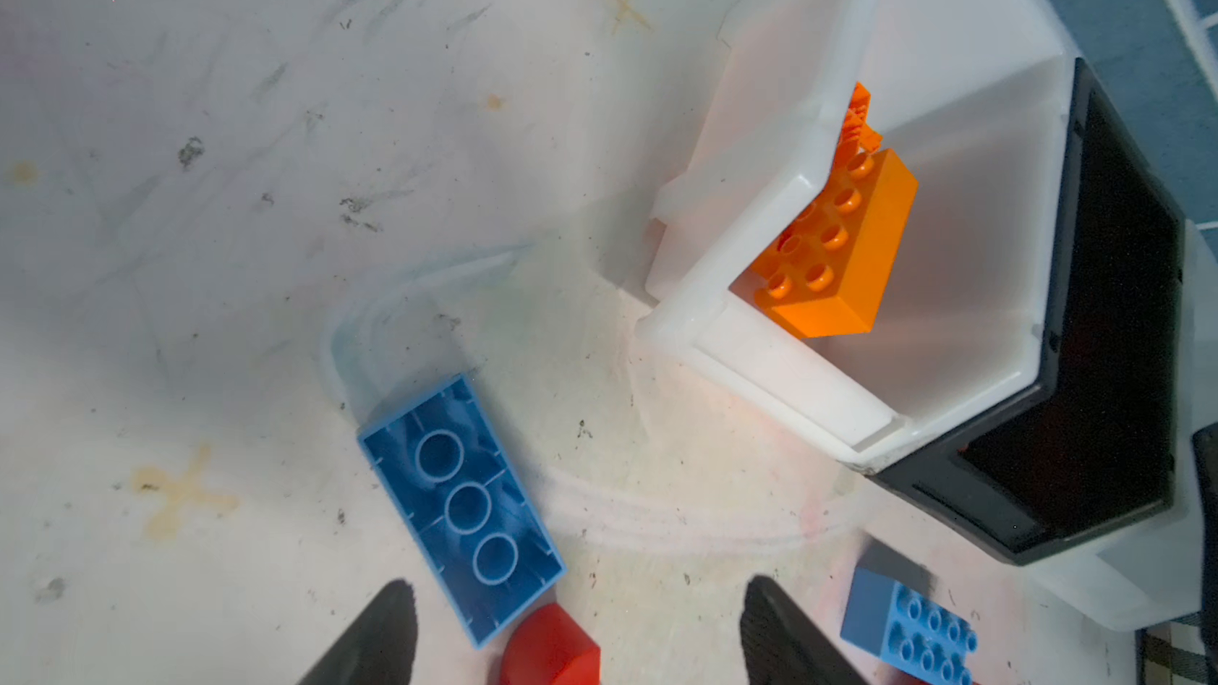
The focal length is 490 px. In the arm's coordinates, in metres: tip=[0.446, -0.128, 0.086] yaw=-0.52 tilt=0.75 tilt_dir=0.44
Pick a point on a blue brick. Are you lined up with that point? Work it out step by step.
Blue brick: pixel (463, 507)
Where the gripper would land if it went straight down: (494, 520)
Offset right in the picture ≈ -0.008 m
Offset up in the picture ≈ 0.004 m
Picture right, in the arm's axes = (cos(yaw), sin(yaw)) = (cos(-0.52), sin(-0.52)) = (0.868, -0.497)
Picture up, in the arm's axes = (-sin(yaw), cos(yaw)) = (0.497, 0.868)
Move = offset right × picture right + offset up × picture up = -0.008 × (0.868, -0.497) + 0.004 × (0.497, 0.868) = (-0.005, 0.007) m
New position = tip + move = (0.446, -0.128) + (-0.005, 0.007) = (0.441, -0.121) m
Length of the move = √((-0.005)² + 0.007²) = 0.009 m
Lined up (within 0.02 m)? 0.009 < 0.02, so yes
